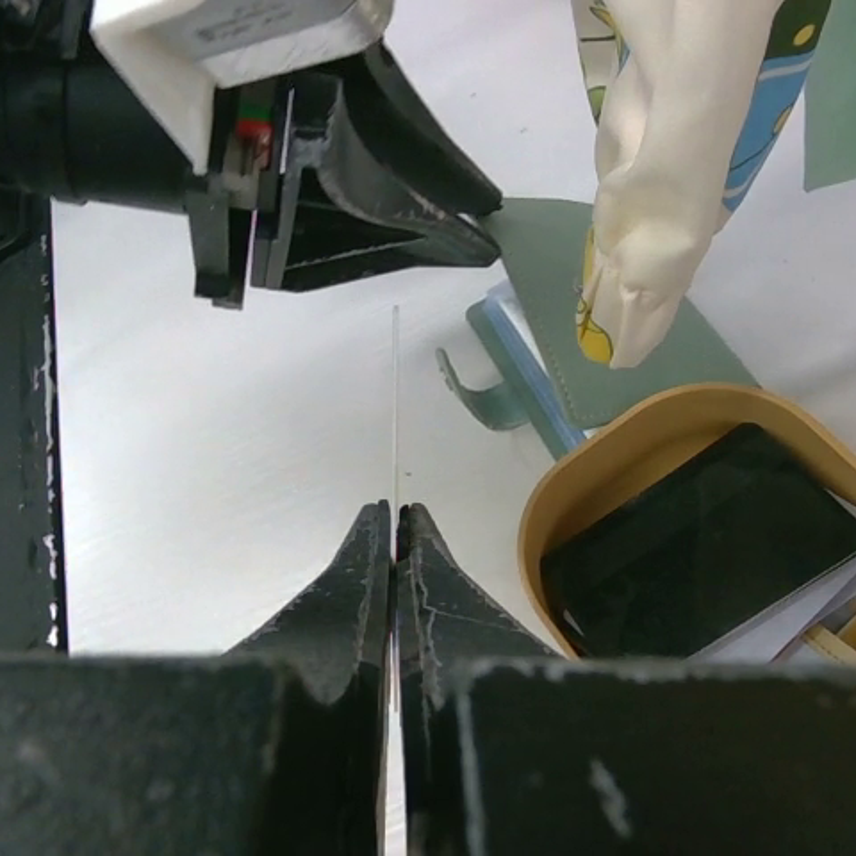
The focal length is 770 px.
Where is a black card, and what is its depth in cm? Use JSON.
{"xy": [724, 539], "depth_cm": 23.8}
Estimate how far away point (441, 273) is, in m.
0.360
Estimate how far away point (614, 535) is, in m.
0.253
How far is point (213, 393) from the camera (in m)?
0.378
